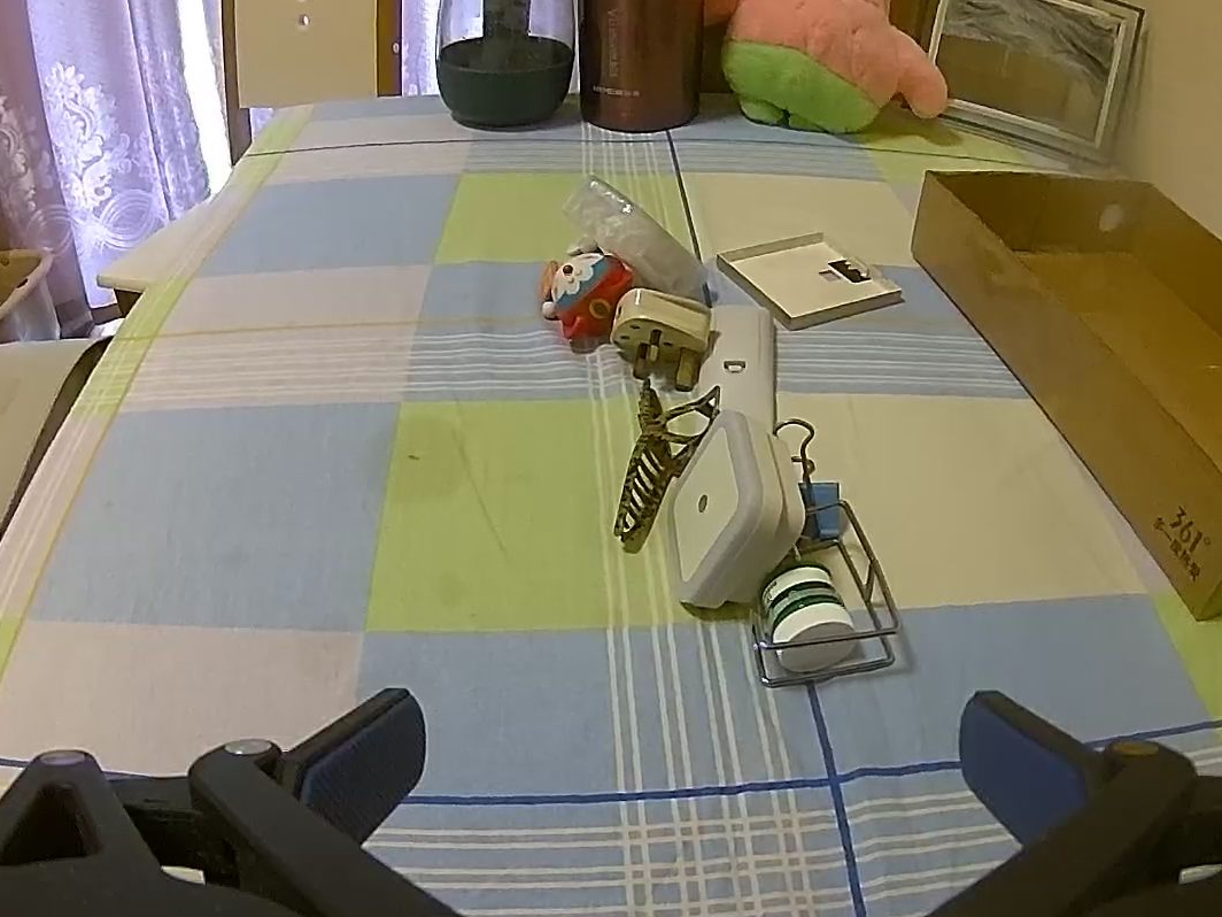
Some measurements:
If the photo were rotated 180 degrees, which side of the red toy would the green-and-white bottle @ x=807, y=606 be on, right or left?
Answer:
left
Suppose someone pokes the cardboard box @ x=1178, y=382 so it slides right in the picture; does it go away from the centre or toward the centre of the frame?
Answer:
away from the centre
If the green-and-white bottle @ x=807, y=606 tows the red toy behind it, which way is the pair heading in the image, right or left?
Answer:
right
